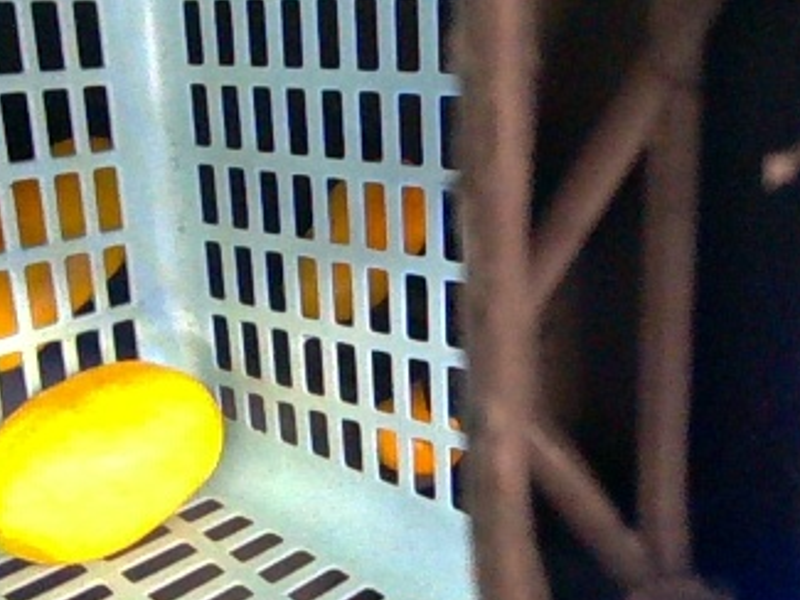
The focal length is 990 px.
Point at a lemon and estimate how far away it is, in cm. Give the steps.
Pixel: (97, 458)
Opposite edges: (39, 391), (147, 535)
Apparent size = sqrt((147 - 39)**2 + (535 - 391)**2) = 180 px
Physical size ~ 5.7 cm
Depth = focal length * physical size / apparent size = 990 * 5.7 / 180 = 31.4 cm
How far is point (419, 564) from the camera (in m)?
0.310
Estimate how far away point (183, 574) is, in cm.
30.9
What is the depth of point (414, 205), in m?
0.288
